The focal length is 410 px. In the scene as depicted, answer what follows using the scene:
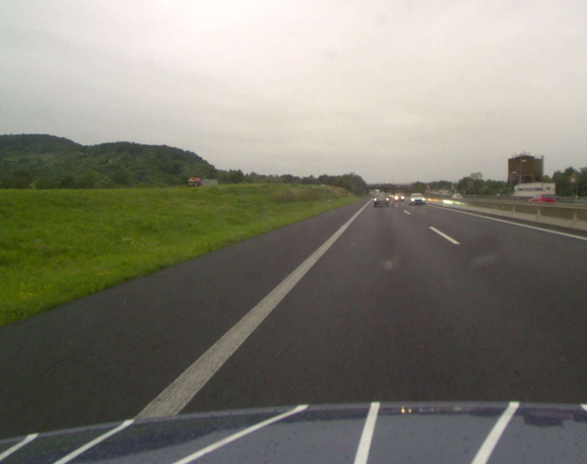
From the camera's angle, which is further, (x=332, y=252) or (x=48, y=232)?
(x=48, y=232)

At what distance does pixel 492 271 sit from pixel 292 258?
5336mm

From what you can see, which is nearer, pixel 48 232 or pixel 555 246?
pixel 555 246

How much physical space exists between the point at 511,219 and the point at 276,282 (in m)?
16.6

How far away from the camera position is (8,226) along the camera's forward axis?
14.2 metres

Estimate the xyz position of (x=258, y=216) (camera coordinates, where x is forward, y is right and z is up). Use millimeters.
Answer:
(29256, -2018, 1124)

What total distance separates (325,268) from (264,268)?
1.50 m

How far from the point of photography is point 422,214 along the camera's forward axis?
91.2 feet

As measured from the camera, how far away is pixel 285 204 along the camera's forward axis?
41.1 meters

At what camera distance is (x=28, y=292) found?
350 inches

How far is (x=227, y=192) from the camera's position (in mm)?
41979

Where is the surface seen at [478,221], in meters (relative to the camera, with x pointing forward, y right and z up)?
(19.85, 9.63, 0.49)

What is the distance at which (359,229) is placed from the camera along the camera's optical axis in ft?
61.6

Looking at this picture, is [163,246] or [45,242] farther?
[163,246]

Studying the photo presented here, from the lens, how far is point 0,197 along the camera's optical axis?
65.0 ft

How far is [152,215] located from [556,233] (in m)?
18.2

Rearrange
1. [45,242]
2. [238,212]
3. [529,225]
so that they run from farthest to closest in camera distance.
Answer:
[238,212], [529,225], [45,242]

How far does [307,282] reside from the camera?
8.10 meters

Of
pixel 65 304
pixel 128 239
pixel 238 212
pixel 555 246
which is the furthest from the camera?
pixel 238 212

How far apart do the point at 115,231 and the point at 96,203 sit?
24.7 ft

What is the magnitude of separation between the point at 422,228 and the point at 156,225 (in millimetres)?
11513

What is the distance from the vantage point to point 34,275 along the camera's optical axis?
36.6ft

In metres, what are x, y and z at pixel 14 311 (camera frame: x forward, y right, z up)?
(7.55, -4.17, -1.18)
